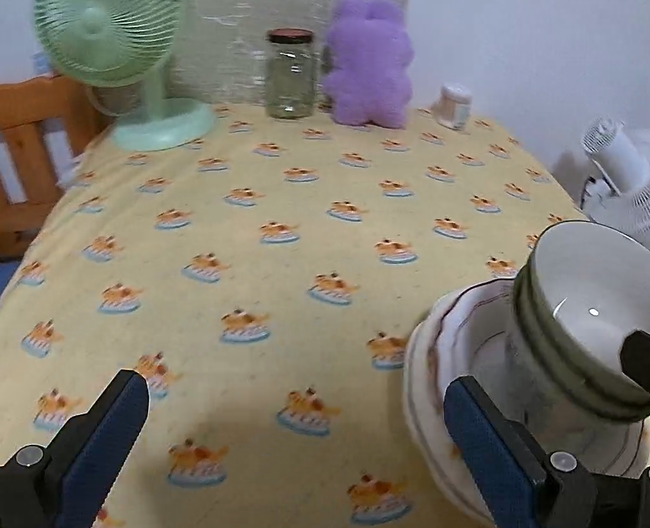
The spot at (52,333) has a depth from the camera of 26.9cm.
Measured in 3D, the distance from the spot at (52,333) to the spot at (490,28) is 80.1cm.
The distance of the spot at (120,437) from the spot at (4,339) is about 28.5cm.
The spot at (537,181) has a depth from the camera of 52.3cm.
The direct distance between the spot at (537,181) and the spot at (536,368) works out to 44.8cm.
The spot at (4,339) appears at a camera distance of 25.4cm.
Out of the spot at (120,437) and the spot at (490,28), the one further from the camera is the spot at (490,28).
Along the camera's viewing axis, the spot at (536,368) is 17.1cm out.
